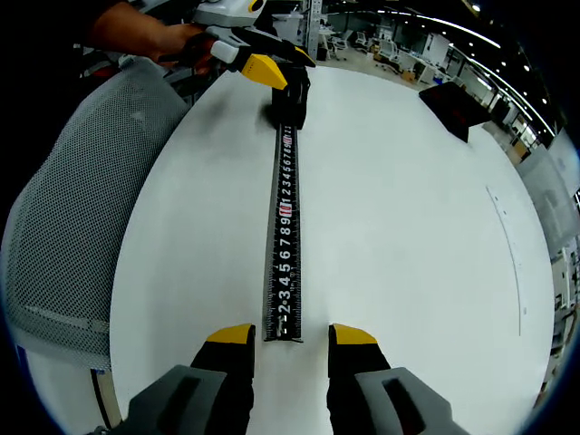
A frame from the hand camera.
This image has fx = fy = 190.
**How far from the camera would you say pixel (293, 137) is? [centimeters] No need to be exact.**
Pixel (293, 137) is at a depth of 21 cm.

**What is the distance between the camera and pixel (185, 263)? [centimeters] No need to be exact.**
From the lens, pixel (185, 263) is about 15 cm away.

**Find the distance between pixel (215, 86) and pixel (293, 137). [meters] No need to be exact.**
Pixel (215, 86) and pixel (293, 137) sit about 0.30 m from each other.

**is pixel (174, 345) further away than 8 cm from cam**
yes

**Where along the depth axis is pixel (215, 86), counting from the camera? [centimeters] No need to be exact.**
The distance between the lens and pixel (215, 86) is 32 cm.

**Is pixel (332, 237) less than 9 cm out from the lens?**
no

